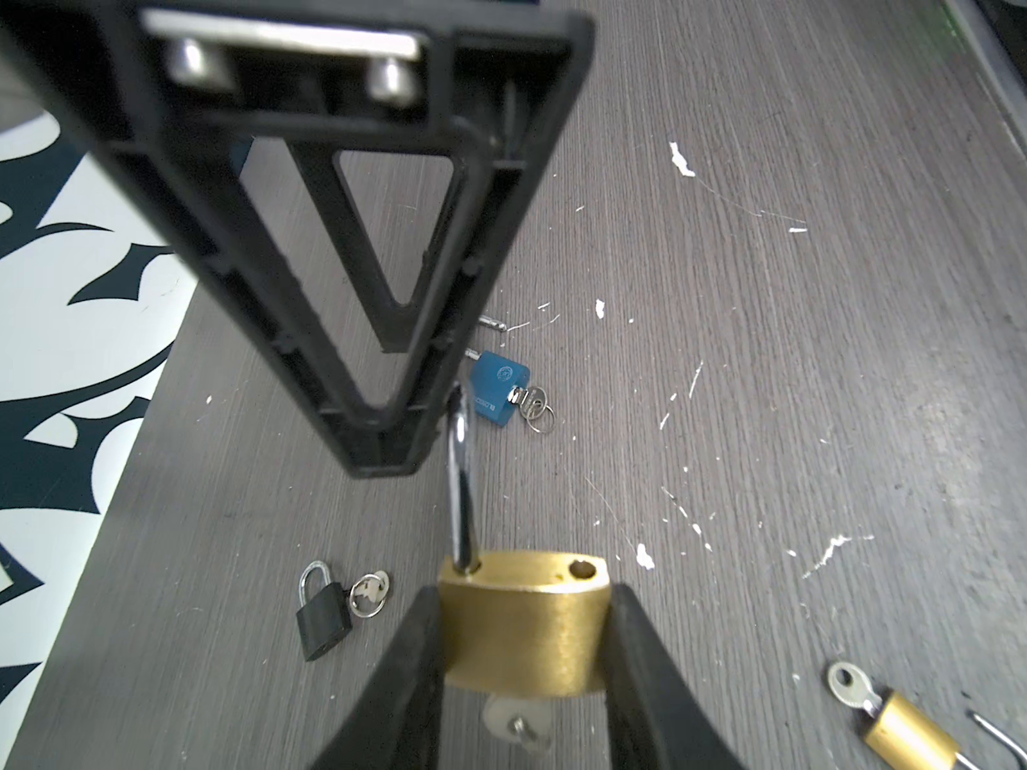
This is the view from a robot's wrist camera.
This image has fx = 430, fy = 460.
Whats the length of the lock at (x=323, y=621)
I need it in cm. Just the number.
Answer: 5.7
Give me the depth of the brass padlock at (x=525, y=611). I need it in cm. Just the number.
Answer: 8.5
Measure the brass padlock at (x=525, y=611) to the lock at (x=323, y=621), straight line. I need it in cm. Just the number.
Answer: 23.4
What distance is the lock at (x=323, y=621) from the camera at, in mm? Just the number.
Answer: 260
